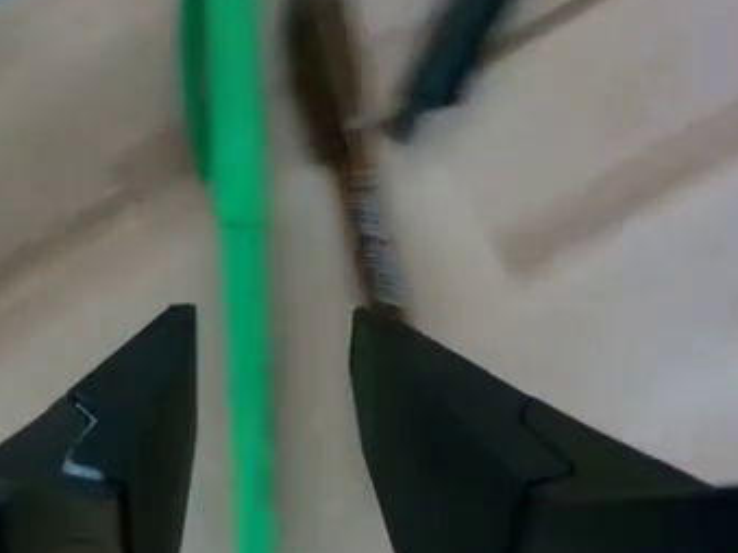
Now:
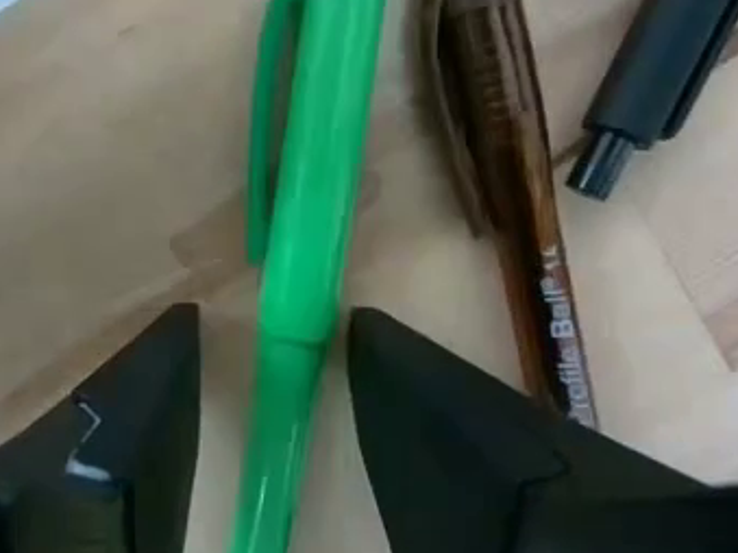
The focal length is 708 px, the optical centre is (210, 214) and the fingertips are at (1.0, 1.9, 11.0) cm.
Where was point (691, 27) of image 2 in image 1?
[463, 27]
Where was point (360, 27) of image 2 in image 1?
[239, 12]
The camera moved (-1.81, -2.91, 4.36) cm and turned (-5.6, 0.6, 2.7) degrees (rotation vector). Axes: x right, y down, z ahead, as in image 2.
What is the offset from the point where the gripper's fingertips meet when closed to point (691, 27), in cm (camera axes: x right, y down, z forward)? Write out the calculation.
In image 1: (463, 27)
Lens distortion: small
Without the rotation = (463, 27) rotated by (5.6, -0.6, -2.7) degrees = (452, -60)
Disparity in x = 452 − 691 = -239 px
Pixels from centre = 452 − 210 = 242 px
Depth = (focal length × move right − pixels from centre × move ahead) / disparity = (708 × (-1.81) − 242 × 4.36) / (-239) = (-1281.48 − 1055.12) / (-239) = -2336.6 / (-239) = 9.8 cm
Right of the camera = (x − centre x) × depth / focal length = (691 − 210) × 9.8 / 708 = 6.7 cm
Down from the camera = (y − centre y) × depth / focal length = (27 − 214) × 9.8 / 708 = -2.6 cm
From the fingertips = (right, down, depth) − fingertips = (6.7, -2.6, 9.8) − (1.0, 1.9, 11.0) = (5.7, -4.5, -1.2) cm
Is that point where the fingertips would close? no
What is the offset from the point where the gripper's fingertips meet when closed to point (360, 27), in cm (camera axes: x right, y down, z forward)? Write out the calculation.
In image 1: (239, 12)
Lens distortion: small
Without the rotation = (239, 12) rotated by (5.6, -0.6, -2.7) degrees = (221, -66)
Disparity in x = 221 − 360 = -139 px
Pixels from centre = 221 − 210 = 11 px
Depth = (focal length × move right − pixels from centre × move ahead) / disparity = (708 × (-1.81) − 11 × 4.36) / (-139) = (-1281.48 − 47.96) / (-139) = -1329.44 / (-139) = 9.6 cm
Right of the camera = (x − centre x) × depth / focal length = (360 − 210) × 9.6 / 708 = 2.0 cm
Down from the camera = (y − centre y) × depth / focal length = (27 − 214) × 9.6 / 708 = -2.5 cm
From the fingertips = (right, down, depth) − fingertips = (2.0, -2.5, 9.6) − (1.0, 1.9, 11.0) = (1.0, -4.4, -1.4) cm
Is that point where the fingertips would close? no
